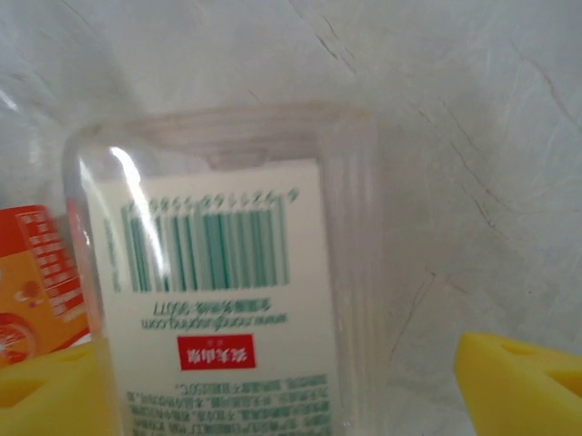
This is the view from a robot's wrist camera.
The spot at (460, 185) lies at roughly 112mm from the camera.
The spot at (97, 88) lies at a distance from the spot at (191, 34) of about 38mm.
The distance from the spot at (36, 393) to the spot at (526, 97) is 142mm.
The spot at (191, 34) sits 117mm from the camera.
